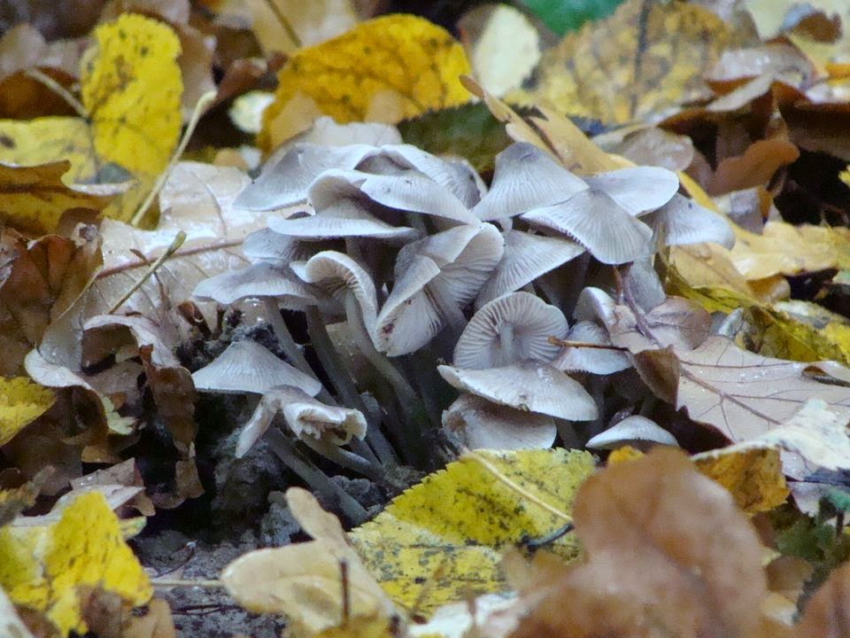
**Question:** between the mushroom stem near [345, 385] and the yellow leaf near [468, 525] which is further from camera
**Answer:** The mushroom stem is farther.

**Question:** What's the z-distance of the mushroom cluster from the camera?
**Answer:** Close to 22.1cm.

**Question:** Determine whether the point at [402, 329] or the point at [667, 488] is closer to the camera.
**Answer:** Looks like the point at [667, 488].

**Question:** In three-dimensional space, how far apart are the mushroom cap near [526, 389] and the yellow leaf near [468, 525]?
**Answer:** 2.3cm

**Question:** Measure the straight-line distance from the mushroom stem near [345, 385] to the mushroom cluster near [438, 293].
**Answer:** Looks like 2.6cm.

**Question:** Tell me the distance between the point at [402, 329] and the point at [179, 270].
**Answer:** The distance is about 7.1cm.

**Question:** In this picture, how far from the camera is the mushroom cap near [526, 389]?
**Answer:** The mushroom cap near [526, 389] sits about 20.8cm away.

